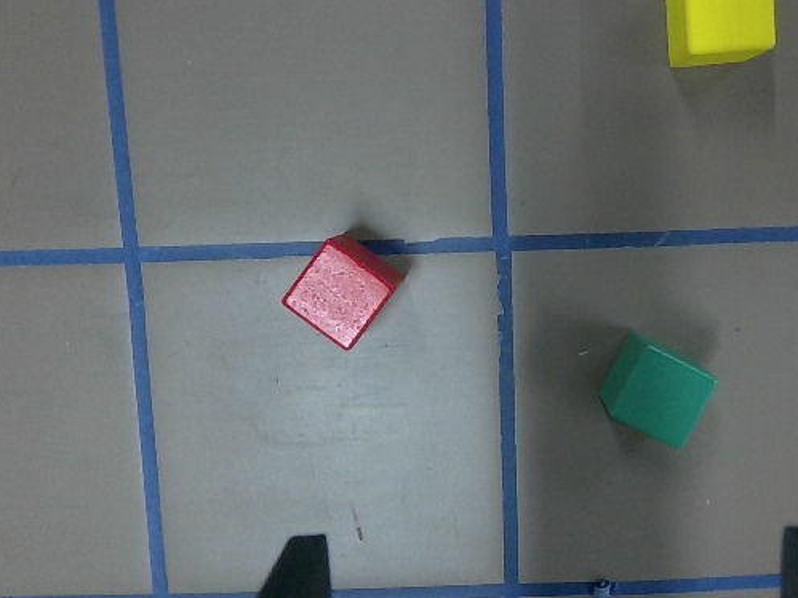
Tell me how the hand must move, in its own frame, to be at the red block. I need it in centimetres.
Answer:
left by 10 centimetres, up by 3 centimetres, forward by 27 centimetres
